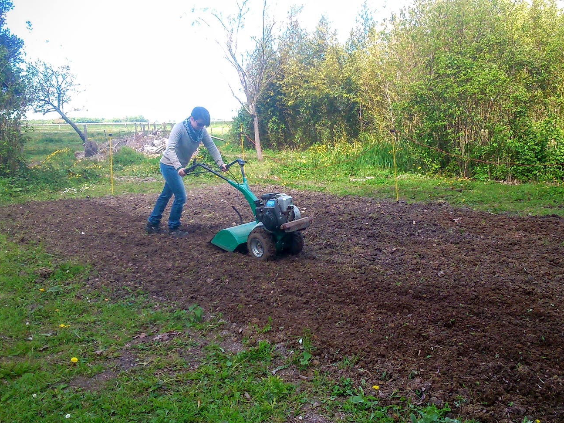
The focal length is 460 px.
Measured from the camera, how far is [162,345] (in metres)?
3.71

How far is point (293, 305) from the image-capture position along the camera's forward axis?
4190 mm

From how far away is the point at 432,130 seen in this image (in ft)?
36.7

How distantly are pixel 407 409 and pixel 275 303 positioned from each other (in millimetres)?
1789

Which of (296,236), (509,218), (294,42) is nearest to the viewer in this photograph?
(296,236)

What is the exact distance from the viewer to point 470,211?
23.6ft

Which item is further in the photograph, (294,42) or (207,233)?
(294,42)

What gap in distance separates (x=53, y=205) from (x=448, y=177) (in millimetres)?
8609

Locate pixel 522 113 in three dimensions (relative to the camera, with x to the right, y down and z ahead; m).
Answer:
(5.23, -2.13, 9.77)

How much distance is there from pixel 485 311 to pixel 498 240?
222 centimetres

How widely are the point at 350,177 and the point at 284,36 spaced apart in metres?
9.92

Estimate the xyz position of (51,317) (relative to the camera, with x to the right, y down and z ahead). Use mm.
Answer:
(-2056, 947, 4308)

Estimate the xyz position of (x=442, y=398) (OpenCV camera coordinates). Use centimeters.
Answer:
(97, 113, 275)

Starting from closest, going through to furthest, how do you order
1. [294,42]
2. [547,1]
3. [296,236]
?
[296,236]
[547,1]
[294,42]

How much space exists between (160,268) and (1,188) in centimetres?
742

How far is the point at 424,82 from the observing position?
10911 millimetres

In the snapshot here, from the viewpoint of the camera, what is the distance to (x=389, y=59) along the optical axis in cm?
1307

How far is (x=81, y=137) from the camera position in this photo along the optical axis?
20304 mm

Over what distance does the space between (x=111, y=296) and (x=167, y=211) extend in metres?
4.09

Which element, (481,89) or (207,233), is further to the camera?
(481,89)

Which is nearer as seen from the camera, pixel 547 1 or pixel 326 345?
pixel 326 345

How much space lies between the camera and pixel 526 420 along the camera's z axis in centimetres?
249

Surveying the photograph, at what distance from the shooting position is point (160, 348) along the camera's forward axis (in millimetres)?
3655
